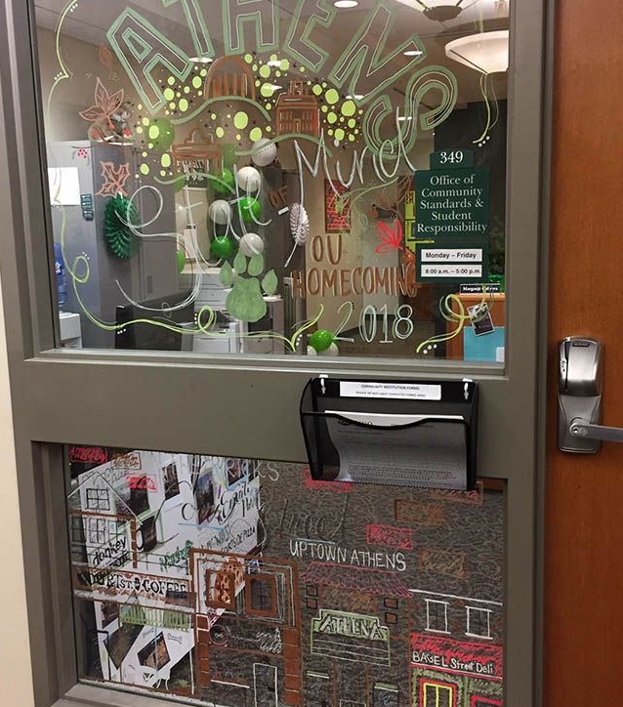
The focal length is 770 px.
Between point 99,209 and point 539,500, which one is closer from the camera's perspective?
point 539,500

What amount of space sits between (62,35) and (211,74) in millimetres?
389

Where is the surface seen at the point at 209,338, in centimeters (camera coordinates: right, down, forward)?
(-23, -3, 175)

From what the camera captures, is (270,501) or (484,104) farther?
(270,501)

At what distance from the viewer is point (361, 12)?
1.53 m

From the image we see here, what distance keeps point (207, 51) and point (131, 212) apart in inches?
15.6

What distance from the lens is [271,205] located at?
1649 millimetres

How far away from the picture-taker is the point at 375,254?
1589 mm

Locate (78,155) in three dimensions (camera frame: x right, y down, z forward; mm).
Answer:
(-542, -460, 1784)

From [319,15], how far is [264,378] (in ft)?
2.50

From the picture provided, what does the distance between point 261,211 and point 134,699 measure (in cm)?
125

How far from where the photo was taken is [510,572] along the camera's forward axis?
5.05ft

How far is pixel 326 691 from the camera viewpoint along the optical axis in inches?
70.2

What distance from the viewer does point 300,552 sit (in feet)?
5.75

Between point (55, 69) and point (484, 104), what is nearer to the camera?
point (484, 104)

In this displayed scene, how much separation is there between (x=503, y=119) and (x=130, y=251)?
2.87 feet

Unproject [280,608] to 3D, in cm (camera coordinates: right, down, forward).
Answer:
(-7, 59, 179)

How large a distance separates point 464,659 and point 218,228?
1.08 meters

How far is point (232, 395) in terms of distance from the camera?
5.55 feet

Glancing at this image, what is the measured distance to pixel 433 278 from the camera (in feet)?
5.11

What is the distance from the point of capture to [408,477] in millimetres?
1572
